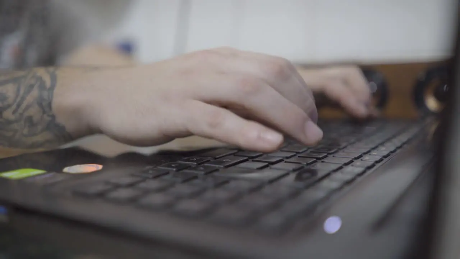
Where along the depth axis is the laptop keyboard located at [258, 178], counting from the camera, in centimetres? It's 29.8 centimetres away.
